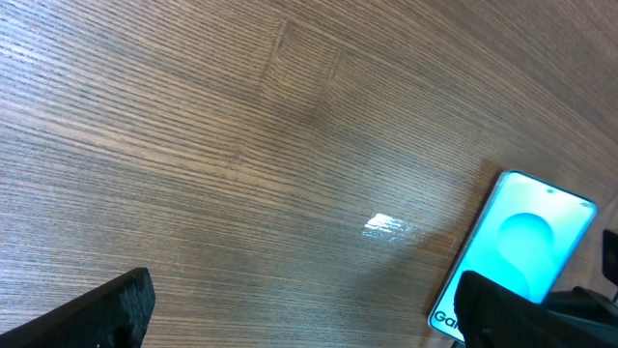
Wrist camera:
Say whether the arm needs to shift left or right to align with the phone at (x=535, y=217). Right
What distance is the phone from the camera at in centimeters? Approximately 24.6 centimeters
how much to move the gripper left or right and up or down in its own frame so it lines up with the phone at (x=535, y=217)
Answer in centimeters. 18.0 centimeters right and 6.6 centimeters down
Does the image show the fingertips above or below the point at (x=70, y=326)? Above
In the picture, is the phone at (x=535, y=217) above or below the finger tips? Above
